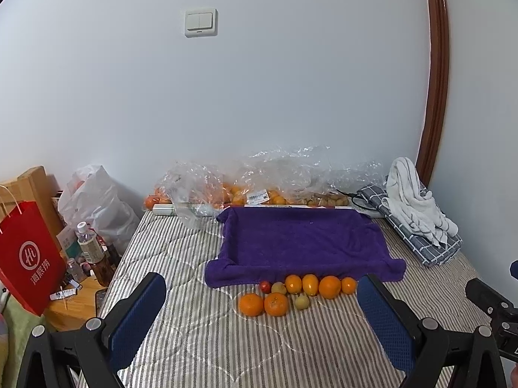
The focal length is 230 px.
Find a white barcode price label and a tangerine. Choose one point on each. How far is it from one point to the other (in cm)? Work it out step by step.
White barcode price label: at (256, 198), depth ≈ 62.7 cm
Tangerine: at (276, 302), depth ≈ 34.7 cm
Gap in the image plane ≈ 18.4 cm
Depth gap = 62.7 - 34.7 = 28.0 cm
Total distance = √(gap in the image plane² + depth gap²) = √(18.4² + 28.0²) = 33.5 cm
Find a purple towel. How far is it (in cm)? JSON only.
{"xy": [268, 243], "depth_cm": 50.8}
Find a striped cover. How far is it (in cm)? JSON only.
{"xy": [208, 370], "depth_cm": 26.1}
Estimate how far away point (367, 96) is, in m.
0.609
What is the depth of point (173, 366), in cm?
25.9
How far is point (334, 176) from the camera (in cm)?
61.7
